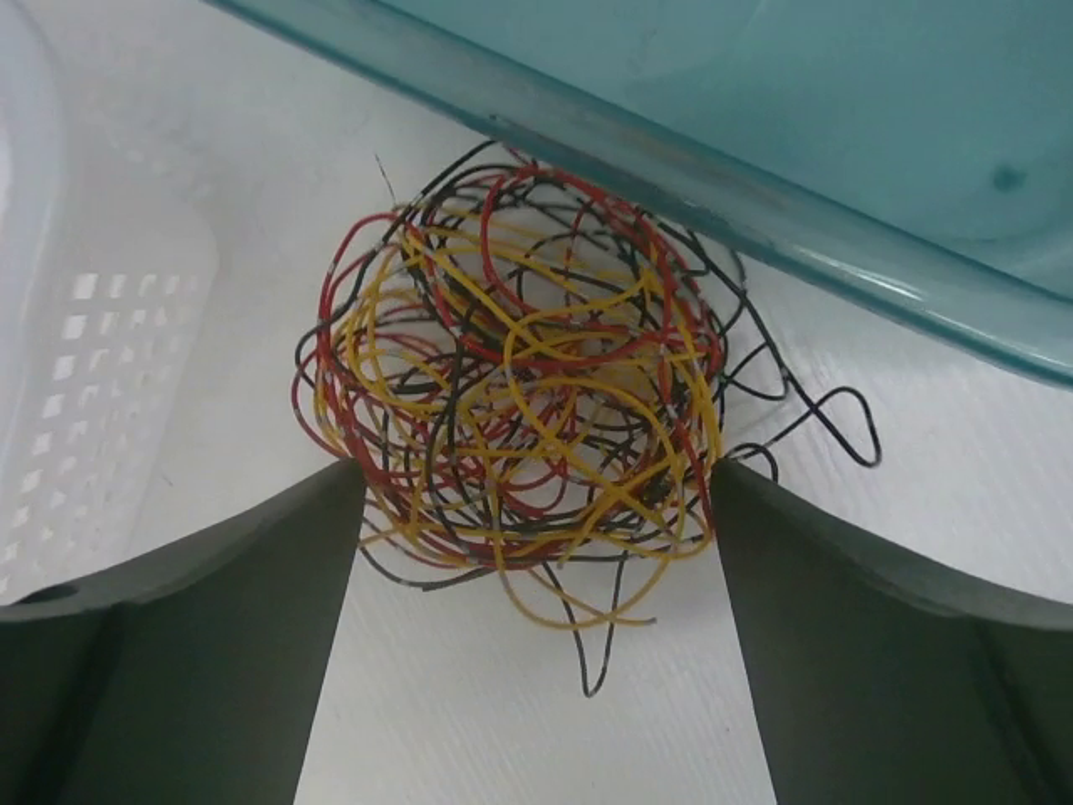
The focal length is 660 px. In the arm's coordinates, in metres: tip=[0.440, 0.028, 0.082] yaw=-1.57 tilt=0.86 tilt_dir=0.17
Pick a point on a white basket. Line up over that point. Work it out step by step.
White basket: pixel (106, 260)
Where the gripper would land: (580, 453)
Gap right in the picture: about -0.101 m
Gap up in the picture: about 0.052 m
Picture right, in the arm's axes = (cos(yaw), sin(yaw)) = (cos(-1.57), sin(-1.57)) = (0.001, -1.000)
Picture up, in the arm's axes = (-sin(yaw), cos(yaw)) = (1.000, 0.001)
Move = gap right * picture right + gap up * picture up = -0.101 * (0.001, -1.000) + 0.052 * (1.000, 0.001) = (0.052, 0.101) m
New position = tip + move = (0.440, 0.028) + (0.052, 0.101) = (0.492, 0.129) m
Distance to move = sqrt(0.052^2 + 0.101^2) = 0.114 m
Lined up already (within 0.02 m)? 0.114 >= 0.02, so no
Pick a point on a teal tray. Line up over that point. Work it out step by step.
Teal tray: pixel (877, 146)
Where the gripper would land: (580, 453)
Gap right in the picture: about 0.089 m
Gap up in the picture: about 0.094 m
Picture right, in the arm's axes = (cos(yaw), sin(yaw)) = (cos(-1.57), sin(-1.57)) = (0.001, -1.000)
Picture up, in the arm's axes = (-sin(yaw), cos(yaw)) = (1.000, 0.001)
Move = gap right * picture right + gap up * picture up = 0.089 * (0.001, -1.000) + 0.094 * (1.000, 0.001) = (0.094, -0.089) m
New position = tip + move = (0.440, 0.028) + (0.094, -0.089) = (0.534, -0.061) m
Distance to move = sqrt(0.094^2 + (-0.089)^2) = 0.129 m
Lined up already (within 0.02 m)? 0.129 >= 0.02, so no
